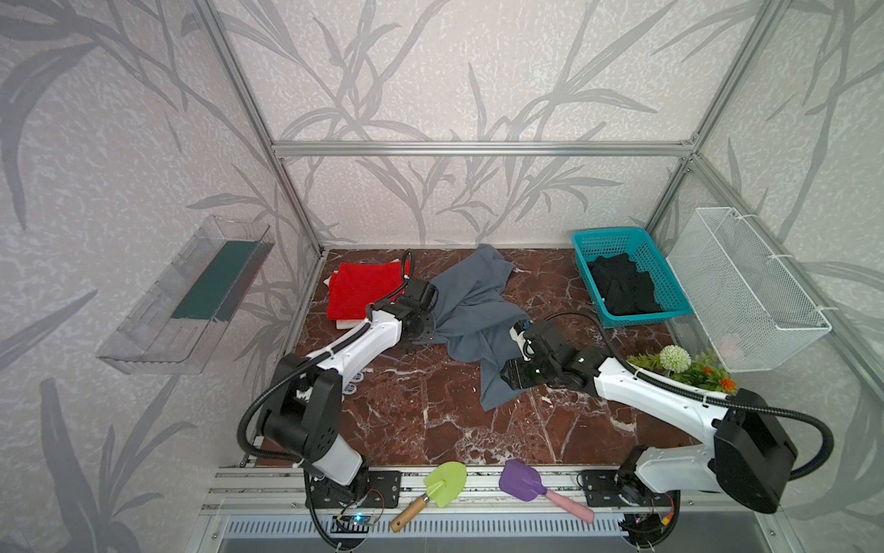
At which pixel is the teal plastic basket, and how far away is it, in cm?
(629, 280), 110.8 cm
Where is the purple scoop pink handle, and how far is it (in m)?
(520, 480), 0.750 m
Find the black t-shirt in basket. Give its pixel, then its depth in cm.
(611, 279), 107.4 cm
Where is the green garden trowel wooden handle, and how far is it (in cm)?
(444, 483), 74.9 cm
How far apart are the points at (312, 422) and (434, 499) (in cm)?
43.0
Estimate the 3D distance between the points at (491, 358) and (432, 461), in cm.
28.9
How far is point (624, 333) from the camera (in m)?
1.017
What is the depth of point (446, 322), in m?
1.015
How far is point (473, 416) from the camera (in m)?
0.858
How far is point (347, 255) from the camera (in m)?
1.226
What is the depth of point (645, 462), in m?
0.628
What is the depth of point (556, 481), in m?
0.779
